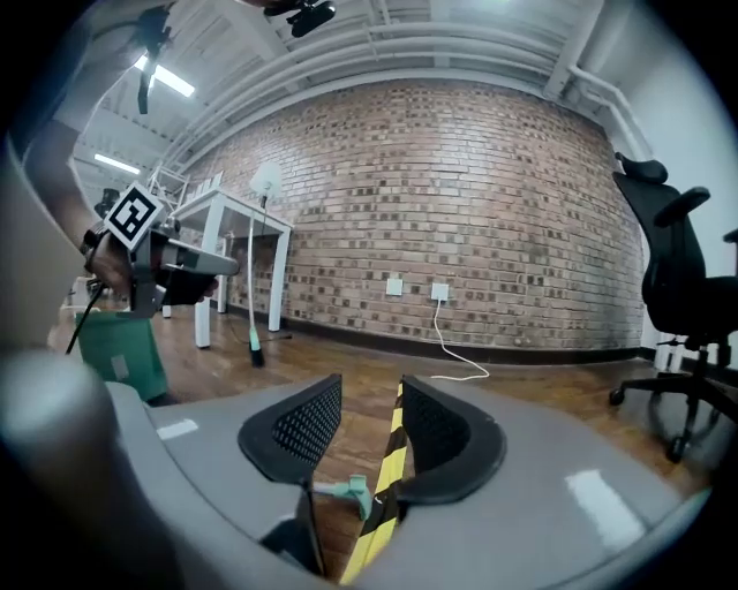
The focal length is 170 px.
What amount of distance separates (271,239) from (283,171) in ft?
2.04

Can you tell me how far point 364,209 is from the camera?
1035mm

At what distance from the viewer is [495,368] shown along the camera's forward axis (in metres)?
0.77

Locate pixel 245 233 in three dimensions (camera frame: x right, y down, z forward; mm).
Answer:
(-965, -424, 1116)

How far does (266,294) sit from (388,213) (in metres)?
1.04

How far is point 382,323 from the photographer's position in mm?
985

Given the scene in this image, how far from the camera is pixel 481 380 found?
25.40 inches

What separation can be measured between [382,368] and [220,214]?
1036 millimetres

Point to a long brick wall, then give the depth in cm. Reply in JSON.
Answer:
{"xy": [462, 207], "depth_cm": 89.7}

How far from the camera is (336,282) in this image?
3.485 feet

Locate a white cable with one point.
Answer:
[435, 323]

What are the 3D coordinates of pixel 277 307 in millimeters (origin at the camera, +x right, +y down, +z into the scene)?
(-641, 122, 1089)

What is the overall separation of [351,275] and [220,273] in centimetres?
85.5

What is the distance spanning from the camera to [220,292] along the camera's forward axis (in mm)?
1243

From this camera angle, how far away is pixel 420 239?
0.95 m

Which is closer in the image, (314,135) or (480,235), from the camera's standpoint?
(480,235)

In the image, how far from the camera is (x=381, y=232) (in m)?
1.01

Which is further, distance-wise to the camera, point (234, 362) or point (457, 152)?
point (457, 152)

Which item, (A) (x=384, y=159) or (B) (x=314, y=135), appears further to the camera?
(B) (x=314, y=135)
